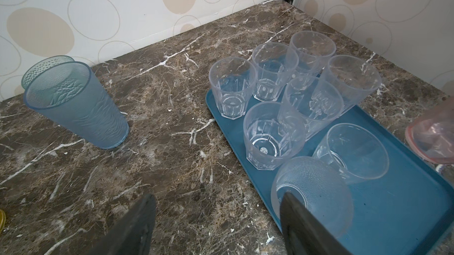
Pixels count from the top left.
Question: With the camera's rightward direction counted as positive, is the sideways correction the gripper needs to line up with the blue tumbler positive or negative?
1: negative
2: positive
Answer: 1

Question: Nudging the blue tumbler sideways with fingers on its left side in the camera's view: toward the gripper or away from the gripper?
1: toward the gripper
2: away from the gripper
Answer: 1

